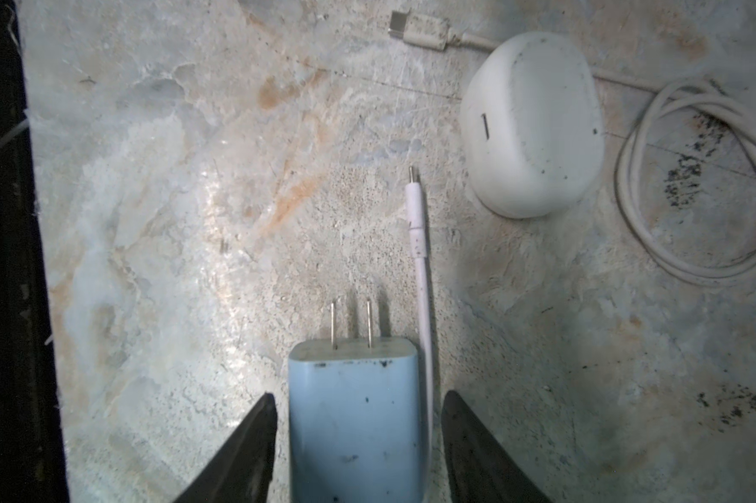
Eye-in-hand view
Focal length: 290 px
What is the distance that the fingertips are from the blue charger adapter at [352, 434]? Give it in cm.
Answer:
0.7 cm
